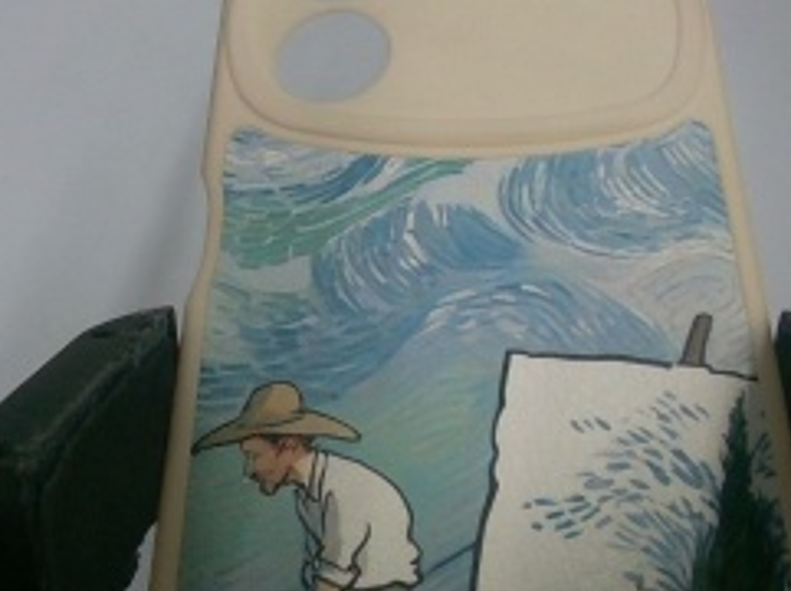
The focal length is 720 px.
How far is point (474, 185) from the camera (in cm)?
9.3
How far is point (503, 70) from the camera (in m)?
0.10
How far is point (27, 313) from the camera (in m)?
0.21
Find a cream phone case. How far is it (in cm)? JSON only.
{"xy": [480, 510], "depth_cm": 7.7}
